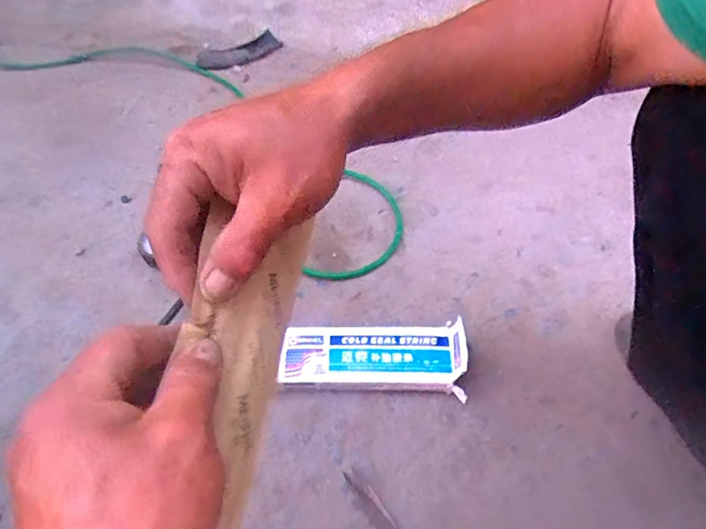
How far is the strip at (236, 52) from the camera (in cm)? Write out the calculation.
Endpoints: (198, 66), (279, 39)
Actual span ≈ 17.8 cm
Apparent span = sqrt((279 - 198)^2 + (66 - 39)^2) = 85 px
Focal length ≈ 490 px
Depth = focal length * actual span / apparent span = 490 * 17.8 / 85 = 102.6 cm
